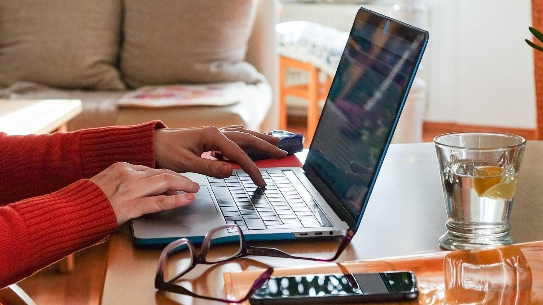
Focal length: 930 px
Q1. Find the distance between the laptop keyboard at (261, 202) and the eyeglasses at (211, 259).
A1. Roughly 0.146 m.

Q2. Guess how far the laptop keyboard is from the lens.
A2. Roughly 0.926 m.

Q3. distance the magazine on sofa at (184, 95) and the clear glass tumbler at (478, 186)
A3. Roughly 1.358 m.

